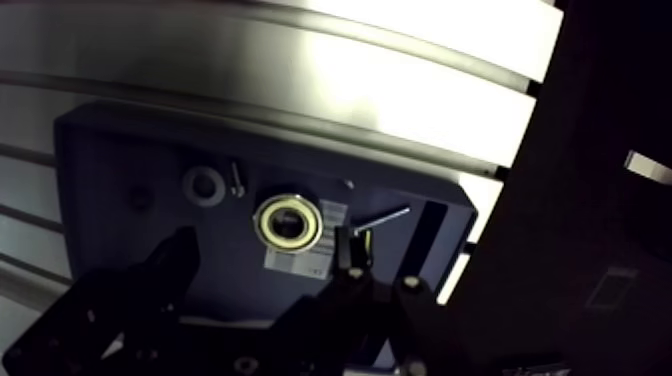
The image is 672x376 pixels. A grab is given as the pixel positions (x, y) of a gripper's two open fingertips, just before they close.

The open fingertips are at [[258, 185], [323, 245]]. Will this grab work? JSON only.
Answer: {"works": true}

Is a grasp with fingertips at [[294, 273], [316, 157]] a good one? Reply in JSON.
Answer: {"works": false, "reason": "blocked"}

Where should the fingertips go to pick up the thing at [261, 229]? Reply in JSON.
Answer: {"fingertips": [[236, 207], [342, 227]]}

